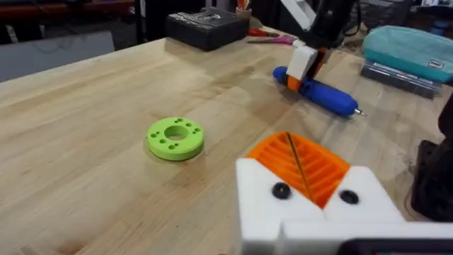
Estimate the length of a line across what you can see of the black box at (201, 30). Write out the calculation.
Real size ≈ 26.4 cm
Edges: (168, 36), (249, 22)
Apparent size = √((249 - 168)² + (36 - 22)²) = 82 px
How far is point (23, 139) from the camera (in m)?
0.381
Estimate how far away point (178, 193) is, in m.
0.339
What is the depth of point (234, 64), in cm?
68.5
